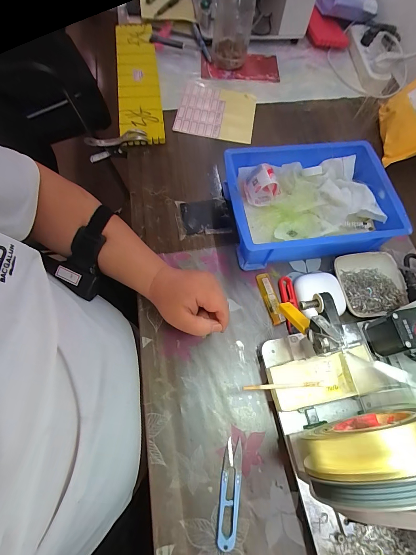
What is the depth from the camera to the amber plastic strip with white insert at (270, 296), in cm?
43.0
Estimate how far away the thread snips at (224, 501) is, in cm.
33.2
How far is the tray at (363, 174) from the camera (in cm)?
46.6
